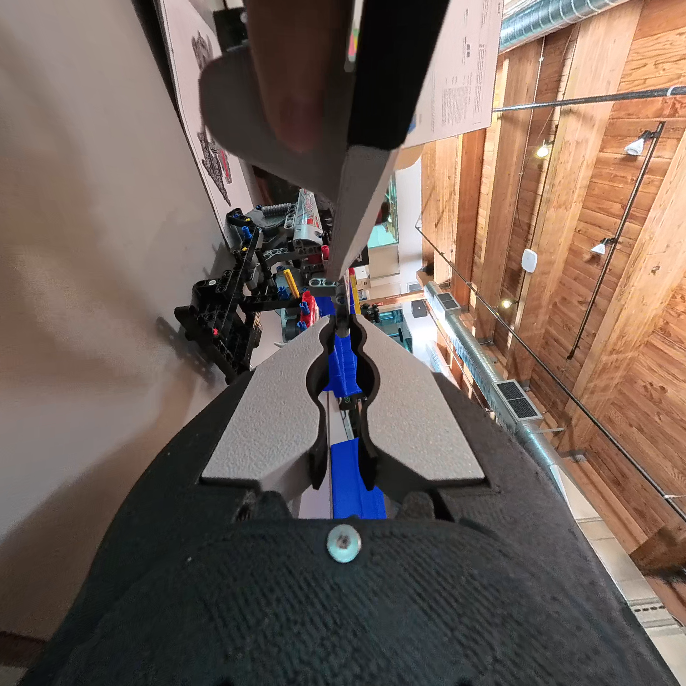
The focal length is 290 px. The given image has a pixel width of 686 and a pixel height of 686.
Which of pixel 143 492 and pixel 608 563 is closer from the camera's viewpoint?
pixel 143 492

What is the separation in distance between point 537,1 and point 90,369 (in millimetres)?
3889

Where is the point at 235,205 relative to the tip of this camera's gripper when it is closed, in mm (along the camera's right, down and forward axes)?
(-108, -124, 137)

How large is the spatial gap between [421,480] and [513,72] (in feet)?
16.624

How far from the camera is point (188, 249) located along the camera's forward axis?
0.188 metres

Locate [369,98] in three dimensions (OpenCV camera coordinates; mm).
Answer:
(7, -60, 71)

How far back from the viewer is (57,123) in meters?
0.109

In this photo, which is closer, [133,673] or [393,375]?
[133,673]

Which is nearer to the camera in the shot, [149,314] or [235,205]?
[149,314]

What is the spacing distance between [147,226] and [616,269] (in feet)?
13.073

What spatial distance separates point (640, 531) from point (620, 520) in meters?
0.163

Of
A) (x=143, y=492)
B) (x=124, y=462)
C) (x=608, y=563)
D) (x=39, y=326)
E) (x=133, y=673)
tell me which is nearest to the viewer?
(x=133, y=673)

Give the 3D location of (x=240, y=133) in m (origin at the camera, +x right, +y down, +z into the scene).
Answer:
(-0.031, -0.064, 0.088)

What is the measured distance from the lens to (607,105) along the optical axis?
2.572 meters

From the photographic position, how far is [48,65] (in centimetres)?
11.0

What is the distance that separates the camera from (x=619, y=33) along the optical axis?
2.313m

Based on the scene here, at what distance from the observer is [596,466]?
355.1 centimetres

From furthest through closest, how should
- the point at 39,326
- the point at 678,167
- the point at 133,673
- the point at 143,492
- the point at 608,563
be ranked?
the point at 608,563
the point at 678,167
the point at 39,326
the point at 143,492
the point at 133,673

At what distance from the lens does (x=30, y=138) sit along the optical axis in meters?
0.098

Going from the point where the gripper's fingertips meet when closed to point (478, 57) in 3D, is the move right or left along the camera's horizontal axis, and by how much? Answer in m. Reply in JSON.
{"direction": "right", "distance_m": 0.261}

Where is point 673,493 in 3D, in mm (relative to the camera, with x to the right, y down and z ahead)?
(3050, 1386, 2655)

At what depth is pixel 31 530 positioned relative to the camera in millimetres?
80

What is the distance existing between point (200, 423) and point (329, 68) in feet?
0.322

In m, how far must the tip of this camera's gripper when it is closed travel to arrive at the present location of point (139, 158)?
0.138

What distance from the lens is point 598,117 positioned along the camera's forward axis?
8.659ft

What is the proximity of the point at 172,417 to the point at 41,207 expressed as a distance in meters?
0.096

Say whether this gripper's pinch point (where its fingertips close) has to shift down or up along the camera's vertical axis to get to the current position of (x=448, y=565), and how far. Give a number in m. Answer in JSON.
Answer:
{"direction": "down", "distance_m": 0.051}
